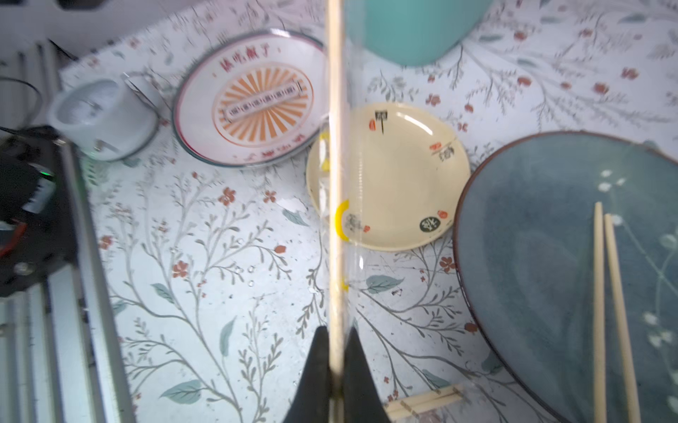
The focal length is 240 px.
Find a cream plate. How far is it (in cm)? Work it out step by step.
Location: (408, 166)
Endpoints: (401, 250), (412, 106)
Apparent size = √((412 − 401)² + (250 − 106)²) = 144 px
Physical size ≈ 14.5 cm
Depth = focal length × physical size / apparent size = 240 × 14.5 / 144 = 24.2 cm
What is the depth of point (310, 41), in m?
0.301
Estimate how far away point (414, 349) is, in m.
0.183
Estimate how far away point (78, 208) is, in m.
0.260
